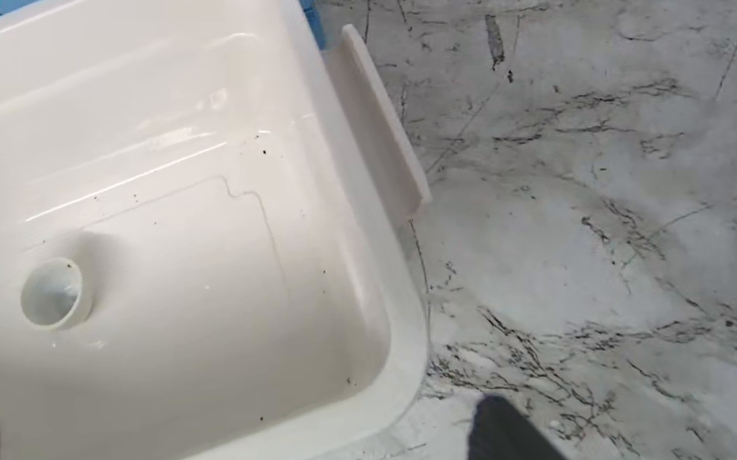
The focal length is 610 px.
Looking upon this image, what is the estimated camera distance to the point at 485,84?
0.46m

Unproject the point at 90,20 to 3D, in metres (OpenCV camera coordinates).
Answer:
(-0.154, -0.107, 0.307)

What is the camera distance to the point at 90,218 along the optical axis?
0.44 m

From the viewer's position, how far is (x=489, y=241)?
1.403ft

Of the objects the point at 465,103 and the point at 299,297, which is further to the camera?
the point at 465,103

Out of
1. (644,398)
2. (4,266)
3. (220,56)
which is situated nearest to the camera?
(220,56)

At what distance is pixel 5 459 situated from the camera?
394mm

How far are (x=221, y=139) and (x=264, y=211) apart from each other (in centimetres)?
6.2

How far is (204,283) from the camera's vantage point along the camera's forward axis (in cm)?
42.3

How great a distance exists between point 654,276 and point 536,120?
0.359 feet

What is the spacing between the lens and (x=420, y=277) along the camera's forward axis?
0.42 m

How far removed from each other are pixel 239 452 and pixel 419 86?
0.978 feet

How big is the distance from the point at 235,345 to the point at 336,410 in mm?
193

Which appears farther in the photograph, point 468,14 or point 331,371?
point 468,14

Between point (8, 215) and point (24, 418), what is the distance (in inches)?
5.23

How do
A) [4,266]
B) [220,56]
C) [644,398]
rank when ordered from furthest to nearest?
[4,266] > [644,398] > [220,56]

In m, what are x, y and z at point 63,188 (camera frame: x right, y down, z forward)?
(-0.227, -0.026, 0.429)

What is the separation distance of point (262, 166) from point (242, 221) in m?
0.04

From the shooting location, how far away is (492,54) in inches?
18.38

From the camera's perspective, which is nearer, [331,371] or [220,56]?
[220,56]

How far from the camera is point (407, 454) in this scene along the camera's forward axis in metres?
0.40

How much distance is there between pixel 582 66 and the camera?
461 millimetres

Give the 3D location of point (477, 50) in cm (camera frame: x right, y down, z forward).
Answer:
(7.8, -12.7, 46.8)
